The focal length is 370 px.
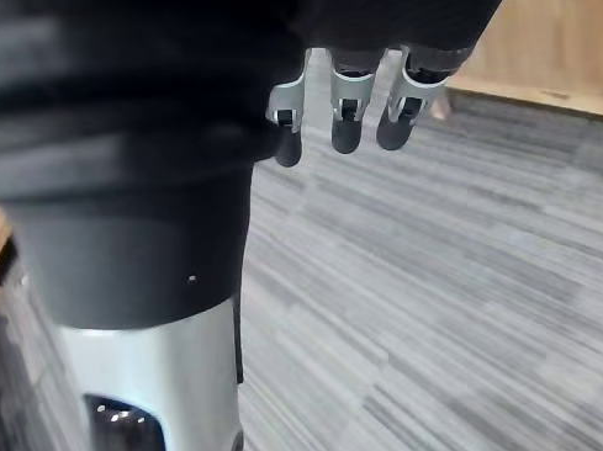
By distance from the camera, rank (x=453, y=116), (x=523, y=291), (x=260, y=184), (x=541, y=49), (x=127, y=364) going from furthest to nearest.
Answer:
(x=260, y=184), (x=453, y=116), (x=523, y=291), (x=541, y=49), (x=127, y=364)

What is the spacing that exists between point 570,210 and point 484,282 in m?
0.17

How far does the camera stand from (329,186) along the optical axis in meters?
0.89

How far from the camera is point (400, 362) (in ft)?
2.03

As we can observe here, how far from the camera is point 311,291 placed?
79.3 centimetres

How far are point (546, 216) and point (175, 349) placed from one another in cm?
66.6

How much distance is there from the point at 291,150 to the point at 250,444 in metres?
0.73

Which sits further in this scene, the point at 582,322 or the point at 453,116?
the point at 453,116

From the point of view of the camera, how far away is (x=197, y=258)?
0.201 ft

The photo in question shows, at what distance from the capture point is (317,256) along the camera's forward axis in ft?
2.70

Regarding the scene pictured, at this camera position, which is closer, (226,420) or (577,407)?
(226,420)

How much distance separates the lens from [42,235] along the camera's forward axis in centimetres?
5.5

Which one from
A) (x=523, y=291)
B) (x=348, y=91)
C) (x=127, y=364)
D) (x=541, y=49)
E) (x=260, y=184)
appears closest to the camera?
(x=127, y=364)

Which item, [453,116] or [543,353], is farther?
[453,116]

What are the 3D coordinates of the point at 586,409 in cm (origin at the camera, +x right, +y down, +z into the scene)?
(36.2, 23.5, 46.6)

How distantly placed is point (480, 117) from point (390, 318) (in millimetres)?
419

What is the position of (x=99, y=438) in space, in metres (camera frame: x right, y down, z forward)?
(-0.034, 0.036, 0.062)

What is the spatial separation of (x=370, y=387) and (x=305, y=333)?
17.9 cm

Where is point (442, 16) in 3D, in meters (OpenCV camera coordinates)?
(0.031, -0.046, 0.084)

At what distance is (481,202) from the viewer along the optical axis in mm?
657

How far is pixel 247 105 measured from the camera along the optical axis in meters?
0.06

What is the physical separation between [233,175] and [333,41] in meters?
0.05

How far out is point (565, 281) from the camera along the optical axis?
0.54 m
